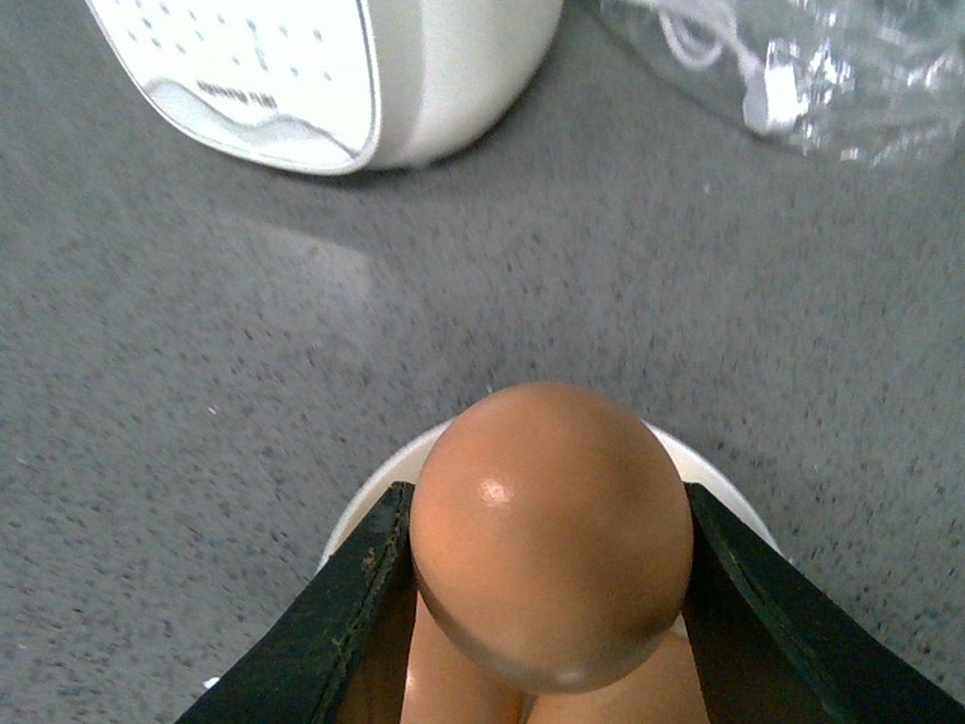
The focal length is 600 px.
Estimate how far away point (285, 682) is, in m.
0.060
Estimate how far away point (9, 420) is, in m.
0.242
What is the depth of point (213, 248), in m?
0.295
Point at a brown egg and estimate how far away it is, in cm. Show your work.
Pixel: (554, 534)
Edge pixels: (551, 383), (551, 691)
Size in pixels = 691 - 383 = 308 px
True size ≈ 4.2 cm
Distance from the camera = focal length × true size / size in pixels = 600 × 4.2 / 308 = 8.2 cm
